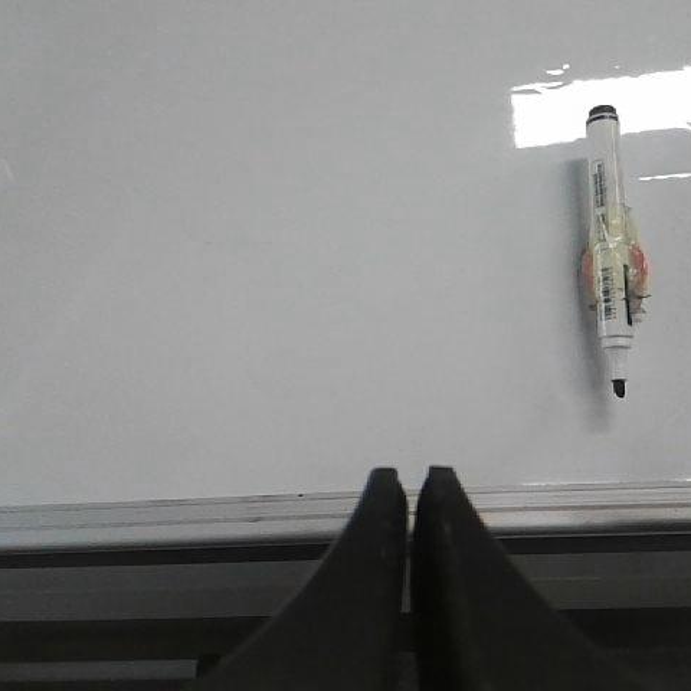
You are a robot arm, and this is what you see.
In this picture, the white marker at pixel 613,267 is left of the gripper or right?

right

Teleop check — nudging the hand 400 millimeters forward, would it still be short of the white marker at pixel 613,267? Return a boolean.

false

